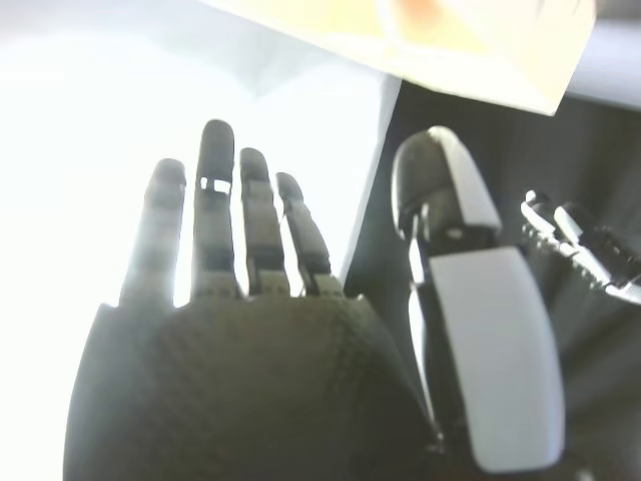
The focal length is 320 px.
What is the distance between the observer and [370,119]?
58.8cm

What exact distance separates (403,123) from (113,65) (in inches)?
22.78

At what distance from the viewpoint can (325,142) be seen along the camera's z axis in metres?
0.510

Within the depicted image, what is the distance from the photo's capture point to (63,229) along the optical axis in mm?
265

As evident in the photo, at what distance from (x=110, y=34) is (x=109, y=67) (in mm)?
23

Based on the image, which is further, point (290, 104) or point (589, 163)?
point (589, 163)

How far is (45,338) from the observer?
29.0 cm

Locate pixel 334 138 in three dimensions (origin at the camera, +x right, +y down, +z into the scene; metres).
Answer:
(0.020, -0.197, 0.524)

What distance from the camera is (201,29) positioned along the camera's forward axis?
278 mm

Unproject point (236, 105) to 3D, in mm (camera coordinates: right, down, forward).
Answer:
(-94, -168, 347)

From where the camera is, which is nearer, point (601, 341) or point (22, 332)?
point (22, 332)

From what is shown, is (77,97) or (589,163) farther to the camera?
(589,163)

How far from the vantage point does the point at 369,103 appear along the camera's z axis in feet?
1.826

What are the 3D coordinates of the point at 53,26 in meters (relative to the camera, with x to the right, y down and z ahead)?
(-0.180, -0.156, 0.198)

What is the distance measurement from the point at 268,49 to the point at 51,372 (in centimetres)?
41.0

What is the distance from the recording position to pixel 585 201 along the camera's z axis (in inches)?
23.53

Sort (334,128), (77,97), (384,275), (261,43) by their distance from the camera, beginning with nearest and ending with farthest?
(77,97)
(261,43)
(334,128)
(384,275)

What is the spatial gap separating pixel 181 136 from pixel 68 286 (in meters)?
0.178

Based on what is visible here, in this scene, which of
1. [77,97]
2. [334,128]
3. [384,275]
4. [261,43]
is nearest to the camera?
[77,97]

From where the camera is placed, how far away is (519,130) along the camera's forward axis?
0.620 metres

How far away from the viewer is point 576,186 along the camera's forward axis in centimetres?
59.9

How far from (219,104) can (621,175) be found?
69.8 centimetres

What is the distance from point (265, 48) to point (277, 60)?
0.076 feet
